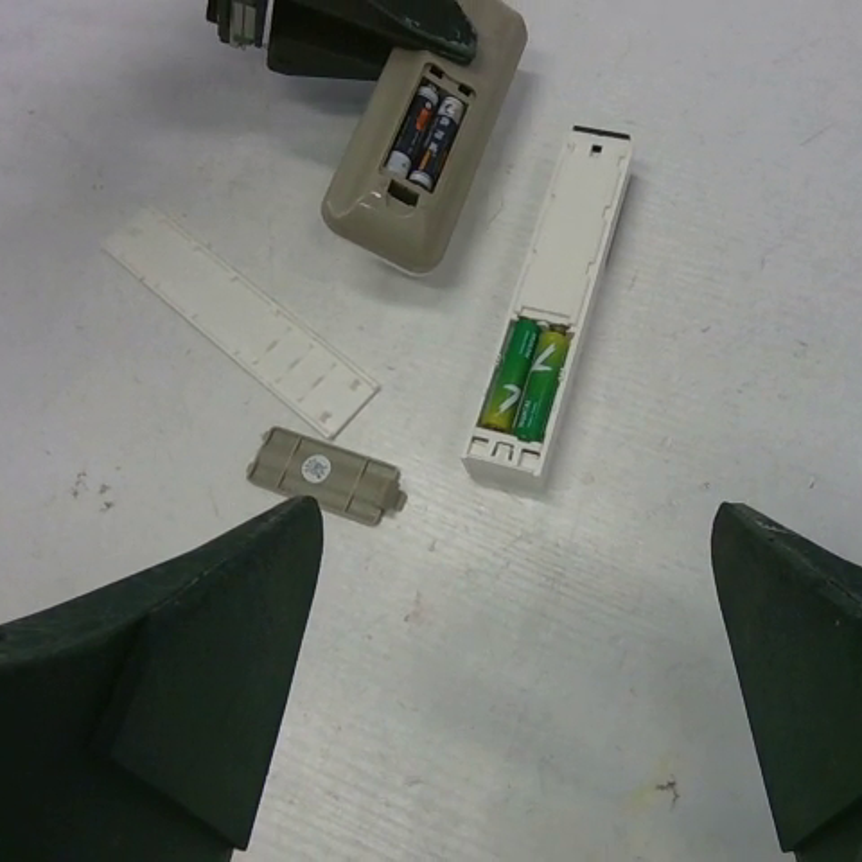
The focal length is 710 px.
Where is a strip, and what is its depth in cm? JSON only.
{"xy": [241, 324], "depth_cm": 29.6}
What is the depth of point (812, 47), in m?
0.33
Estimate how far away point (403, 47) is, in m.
0.28
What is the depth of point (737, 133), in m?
0.31
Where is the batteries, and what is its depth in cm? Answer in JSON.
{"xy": [530, 379], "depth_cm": 25.3}
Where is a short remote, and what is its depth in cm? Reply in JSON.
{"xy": [426, 155], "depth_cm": 27.2}
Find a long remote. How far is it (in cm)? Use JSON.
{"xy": [577, 234], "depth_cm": 27.3}
